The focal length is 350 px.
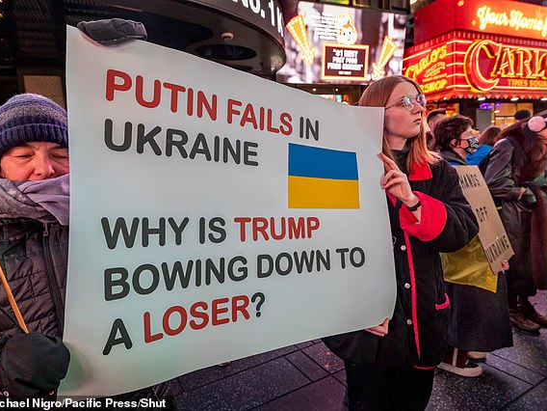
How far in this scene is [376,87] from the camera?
1.54 m

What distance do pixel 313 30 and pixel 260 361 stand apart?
6.75 metres

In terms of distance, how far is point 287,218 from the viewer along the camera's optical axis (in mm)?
1152

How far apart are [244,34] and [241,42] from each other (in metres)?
0.26

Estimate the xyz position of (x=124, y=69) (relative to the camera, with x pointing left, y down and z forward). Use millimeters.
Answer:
(380, -346, 891)

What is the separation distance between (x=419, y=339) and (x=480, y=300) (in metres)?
1.22

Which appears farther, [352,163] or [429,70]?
[429,70]

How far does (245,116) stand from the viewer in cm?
109

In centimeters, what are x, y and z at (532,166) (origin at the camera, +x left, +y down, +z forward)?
(-227, -34, 304)

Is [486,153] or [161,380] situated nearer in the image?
[161,380]

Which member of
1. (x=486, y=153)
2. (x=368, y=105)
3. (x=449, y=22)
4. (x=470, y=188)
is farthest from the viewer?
(x=449, y=22)

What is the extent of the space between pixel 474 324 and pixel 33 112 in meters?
2.75

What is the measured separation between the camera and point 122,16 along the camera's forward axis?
7.46 feet

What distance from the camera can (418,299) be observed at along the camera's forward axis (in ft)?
4.75

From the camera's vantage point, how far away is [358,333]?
1.40m

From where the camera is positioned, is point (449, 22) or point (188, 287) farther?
point (449, 22)

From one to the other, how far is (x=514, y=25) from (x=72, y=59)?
1189cm

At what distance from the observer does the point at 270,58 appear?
290cm

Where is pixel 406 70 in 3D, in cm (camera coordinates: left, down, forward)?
(-369, -371, 958)

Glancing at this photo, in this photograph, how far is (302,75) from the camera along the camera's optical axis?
24.3 ft

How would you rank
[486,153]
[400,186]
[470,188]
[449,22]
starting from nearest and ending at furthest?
[400,186]
[470,188]
[486,153]
[449,22]

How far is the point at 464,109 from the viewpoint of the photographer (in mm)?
10101

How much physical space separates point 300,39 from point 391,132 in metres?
6.48
